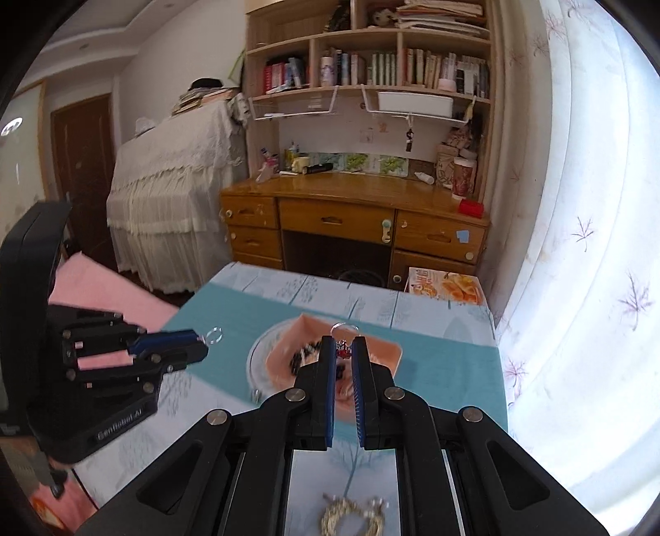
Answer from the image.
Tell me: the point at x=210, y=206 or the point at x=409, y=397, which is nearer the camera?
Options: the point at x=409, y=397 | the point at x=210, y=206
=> the point at x=409, y=397
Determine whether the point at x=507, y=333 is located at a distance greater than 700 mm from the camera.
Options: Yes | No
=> No
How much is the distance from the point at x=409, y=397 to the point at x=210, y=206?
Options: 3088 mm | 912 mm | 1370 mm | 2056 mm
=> 1370 mm
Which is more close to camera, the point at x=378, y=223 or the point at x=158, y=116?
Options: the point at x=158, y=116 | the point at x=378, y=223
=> the point at x=378, y=223
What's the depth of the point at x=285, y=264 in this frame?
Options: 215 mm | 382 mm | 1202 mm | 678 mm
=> 1202 mm
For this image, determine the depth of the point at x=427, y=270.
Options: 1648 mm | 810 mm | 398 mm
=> 810 mm
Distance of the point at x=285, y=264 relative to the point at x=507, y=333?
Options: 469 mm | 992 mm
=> 992 mm
